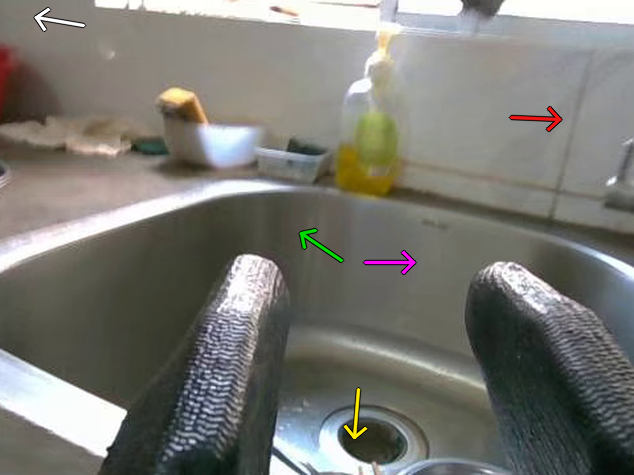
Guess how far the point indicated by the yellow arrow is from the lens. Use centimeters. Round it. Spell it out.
Fifty-four centimetres

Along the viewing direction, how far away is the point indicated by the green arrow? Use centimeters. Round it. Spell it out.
Sixty-two centimetres

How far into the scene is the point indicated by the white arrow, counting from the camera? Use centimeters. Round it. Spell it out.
Eighty-six centimetres

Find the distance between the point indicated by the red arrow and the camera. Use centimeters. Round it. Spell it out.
Fifty-seven centimetres

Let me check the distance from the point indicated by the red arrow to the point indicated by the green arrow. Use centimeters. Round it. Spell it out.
Thirty-one centimetres

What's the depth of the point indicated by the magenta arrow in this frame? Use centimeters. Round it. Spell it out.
Sixty-one centimetres

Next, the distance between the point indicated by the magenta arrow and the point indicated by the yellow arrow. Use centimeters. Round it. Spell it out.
Twenty centimetres

